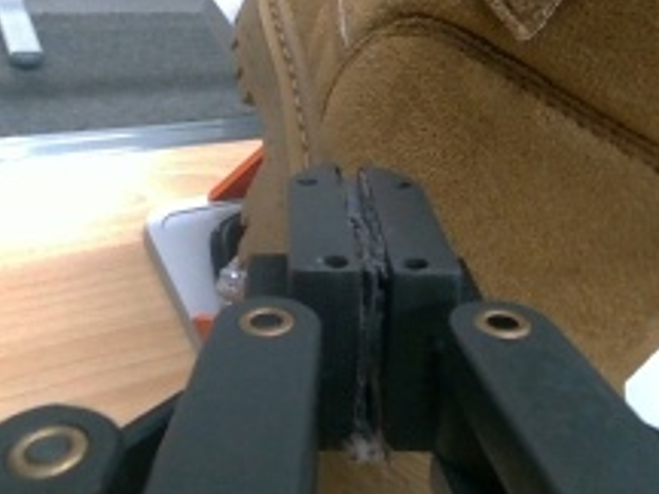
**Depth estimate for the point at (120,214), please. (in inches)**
15.9 in

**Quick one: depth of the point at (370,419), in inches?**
3.7 in

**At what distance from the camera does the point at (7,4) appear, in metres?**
1.405 m

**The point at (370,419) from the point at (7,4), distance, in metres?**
1.592 m

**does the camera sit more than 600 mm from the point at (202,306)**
no

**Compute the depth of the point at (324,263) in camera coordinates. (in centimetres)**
8.7 cm

